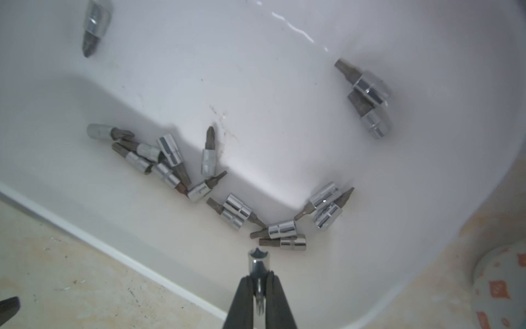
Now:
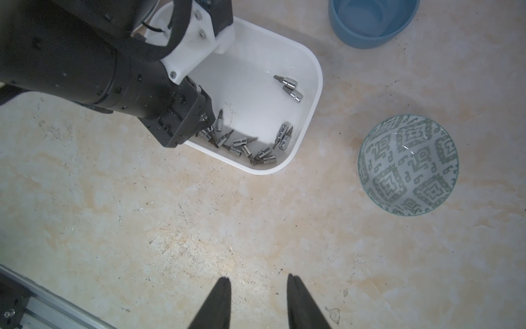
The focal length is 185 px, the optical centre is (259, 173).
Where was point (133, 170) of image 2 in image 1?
[48, 227]
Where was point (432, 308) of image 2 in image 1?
out of view
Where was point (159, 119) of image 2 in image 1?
moved
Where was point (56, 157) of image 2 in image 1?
out of view
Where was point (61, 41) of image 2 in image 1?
moved
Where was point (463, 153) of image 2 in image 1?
out of view
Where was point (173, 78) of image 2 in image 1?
moved
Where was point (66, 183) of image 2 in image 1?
out of view
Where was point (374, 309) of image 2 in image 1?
out of view
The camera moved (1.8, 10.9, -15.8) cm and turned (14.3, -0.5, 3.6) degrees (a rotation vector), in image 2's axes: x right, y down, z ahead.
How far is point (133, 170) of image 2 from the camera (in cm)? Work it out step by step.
Same point in image 1: (48, 227)
Lens distortion: small
With the camera's turn undone = (48, 227) rotated by (-14.3, 0.5, -3.6) degrees = (32, 297)
Shift in y = 297 − 170 = 127 px
Pixels from centre = 297 − 173 = 124 px
Depth = (focal length × move down − pixels from centre × move ahead) ÷ shift = (185 × 10.9 − 124 × (-15.8)) ÷ 127 = (2016.5 − (-1959.2)) ÷ 127 = 3975.7 ÷ 127 = 31.3 cm
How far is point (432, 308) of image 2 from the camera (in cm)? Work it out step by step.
Same point in image 1: out of view, so can't triangulate
Depth ≈ 27.4 cm
